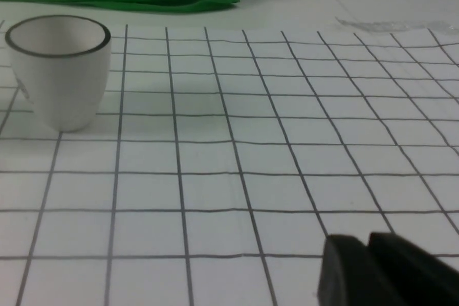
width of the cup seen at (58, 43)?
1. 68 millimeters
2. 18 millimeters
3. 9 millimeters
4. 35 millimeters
1
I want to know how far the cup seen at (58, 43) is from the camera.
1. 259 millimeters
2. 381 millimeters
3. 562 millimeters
2
